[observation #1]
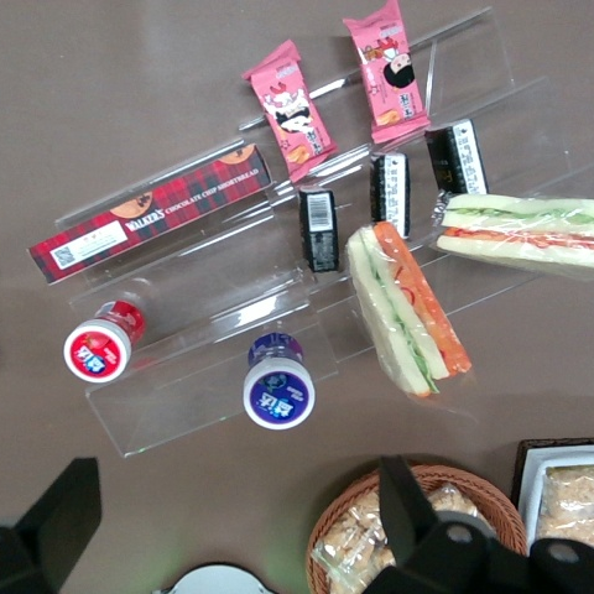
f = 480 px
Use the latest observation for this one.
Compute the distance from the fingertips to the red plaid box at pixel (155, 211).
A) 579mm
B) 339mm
B

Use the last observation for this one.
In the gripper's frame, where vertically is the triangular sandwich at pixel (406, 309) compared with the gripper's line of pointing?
up by 17mm

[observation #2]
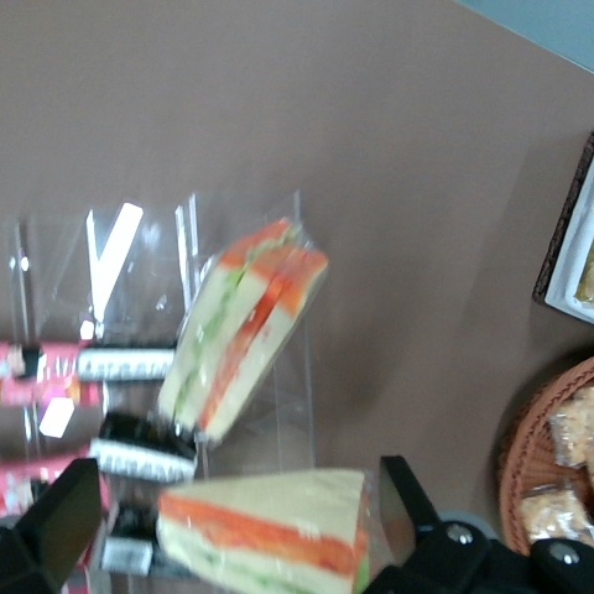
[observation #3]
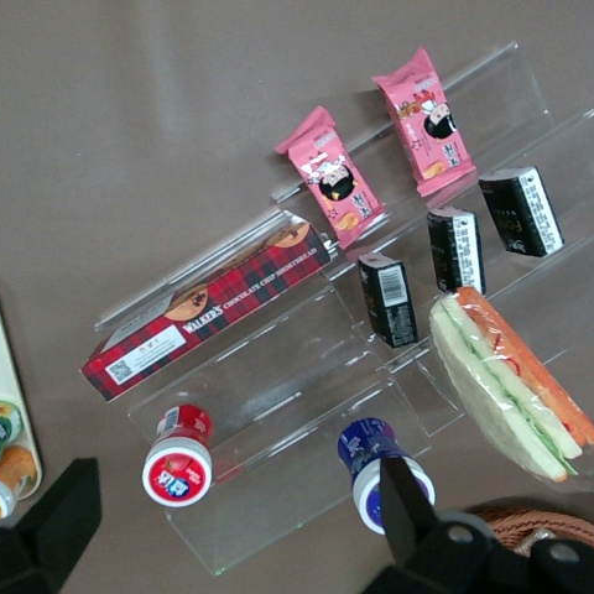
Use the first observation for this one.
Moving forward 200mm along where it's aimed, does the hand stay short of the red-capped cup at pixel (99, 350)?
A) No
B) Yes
B

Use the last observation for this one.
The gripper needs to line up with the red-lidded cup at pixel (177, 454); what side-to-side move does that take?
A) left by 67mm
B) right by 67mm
A

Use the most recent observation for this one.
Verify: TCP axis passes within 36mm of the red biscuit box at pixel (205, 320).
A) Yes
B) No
B

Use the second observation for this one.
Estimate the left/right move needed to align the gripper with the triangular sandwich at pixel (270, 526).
right by 7mm

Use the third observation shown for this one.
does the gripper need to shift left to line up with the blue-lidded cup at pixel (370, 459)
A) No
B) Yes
A

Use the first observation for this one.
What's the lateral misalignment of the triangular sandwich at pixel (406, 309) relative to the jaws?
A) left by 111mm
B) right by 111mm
B

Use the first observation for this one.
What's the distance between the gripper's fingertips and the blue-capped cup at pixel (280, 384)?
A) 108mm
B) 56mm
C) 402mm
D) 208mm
D

